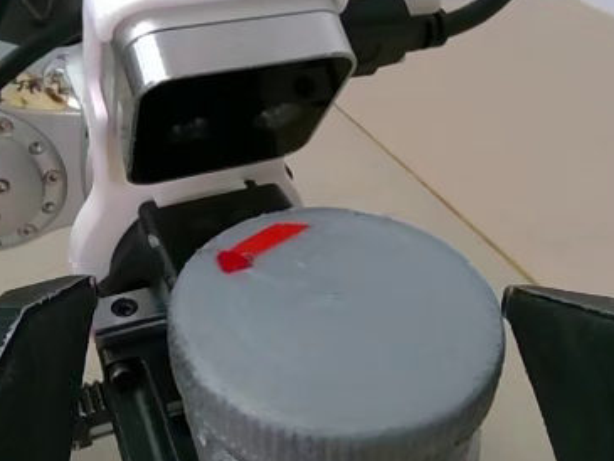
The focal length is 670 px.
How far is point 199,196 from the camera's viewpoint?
15.7 cm

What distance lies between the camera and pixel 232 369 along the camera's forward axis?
0.086 metres

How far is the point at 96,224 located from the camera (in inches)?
6.04

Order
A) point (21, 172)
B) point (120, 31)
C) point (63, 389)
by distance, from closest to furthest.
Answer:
point (63, 389), point (120, 31), point (21, 172)

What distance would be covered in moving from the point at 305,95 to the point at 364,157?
39.9 centimetres

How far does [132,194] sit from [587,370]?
0.101 meters

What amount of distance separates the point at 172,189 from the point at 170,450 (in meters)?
0.060

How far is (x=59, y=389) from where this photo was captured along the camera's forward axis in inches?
3.20

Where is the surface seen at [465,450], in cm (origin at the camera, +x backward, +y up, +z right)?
(-9.1, -3.0, 2.1)

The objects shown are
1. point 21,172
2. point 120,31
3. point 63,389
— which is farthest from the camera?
point 21,172

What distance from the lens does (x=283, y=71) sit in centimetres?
11.6

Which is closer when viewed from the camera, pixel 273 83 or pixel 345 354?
pixel 345 354

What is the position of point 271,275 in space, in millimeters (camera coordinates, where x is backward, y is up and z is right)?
(-100, -7, -6)

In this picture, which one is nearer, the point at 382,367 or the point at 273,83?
the point at 382,367

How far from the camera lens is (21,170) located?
202 mm

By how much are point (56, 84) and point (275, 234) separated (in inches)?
4.97

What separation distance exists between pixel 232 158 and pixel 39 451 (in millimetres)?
79

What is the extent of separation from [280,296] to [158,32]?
0.049 meters

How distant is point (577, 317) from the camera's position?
0.086 meters

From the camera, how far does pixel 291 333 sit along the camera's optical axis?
0.091 m

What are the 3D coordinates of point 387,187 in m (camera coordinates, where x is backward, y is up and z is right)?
(-0.489, 0.031, 0.057)

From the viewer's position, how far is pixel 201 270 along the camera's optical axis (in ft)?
0.331
